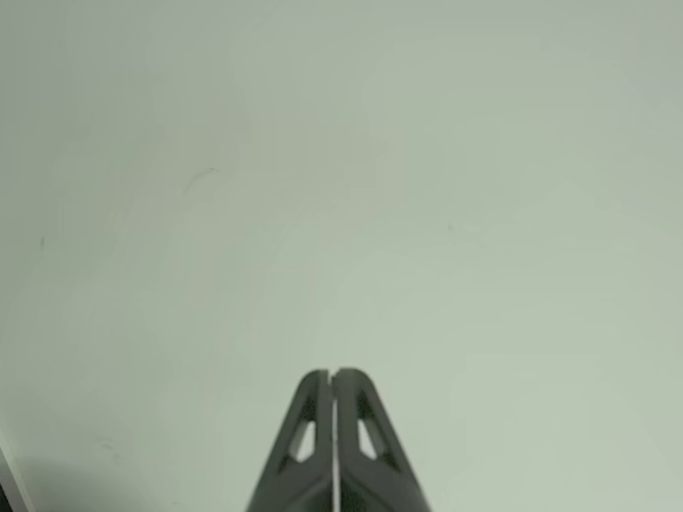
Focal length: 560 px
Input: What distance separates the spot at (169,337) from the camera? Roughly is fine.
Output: 63 cm
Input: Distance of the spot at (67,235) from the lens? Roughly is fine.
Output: 57 cm
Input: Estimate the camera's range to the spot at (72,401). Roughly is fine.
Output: 67 cm
